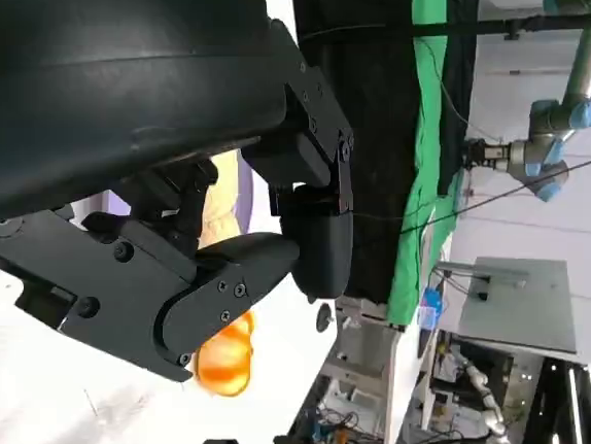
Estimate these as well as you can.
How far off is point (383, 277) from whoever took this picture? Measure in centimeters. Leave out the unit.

104.5

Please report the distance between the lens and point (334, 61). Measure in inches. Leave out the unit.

36.6

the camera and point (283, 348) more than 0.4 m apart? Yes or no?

yes

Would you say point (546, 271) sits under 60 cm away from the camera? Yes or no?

no

